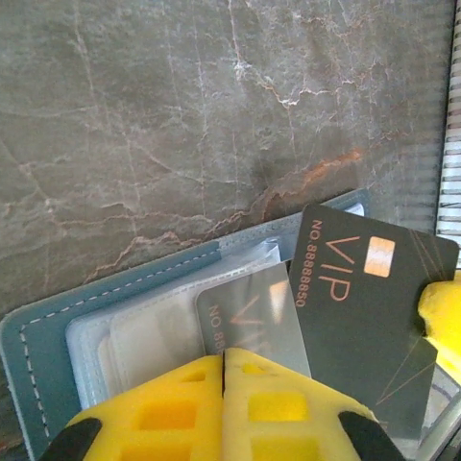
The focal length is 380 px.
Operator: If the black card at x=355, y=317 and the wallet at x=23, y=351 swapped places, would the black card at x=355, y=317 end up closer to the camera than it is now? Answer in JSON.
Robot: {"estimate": "yes"}
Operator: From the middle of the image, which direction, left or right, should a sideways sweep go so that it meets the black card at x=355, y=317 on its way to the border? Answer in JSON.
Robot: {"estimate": "right"}
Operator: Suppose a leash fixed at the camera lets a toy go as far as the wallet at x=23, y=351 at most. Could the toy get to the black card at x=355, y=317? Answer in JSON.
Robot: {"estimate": "no"}
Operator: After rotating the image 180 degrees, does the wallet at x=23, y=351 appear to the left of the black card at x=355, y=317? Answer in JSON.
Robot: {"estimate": "no"}
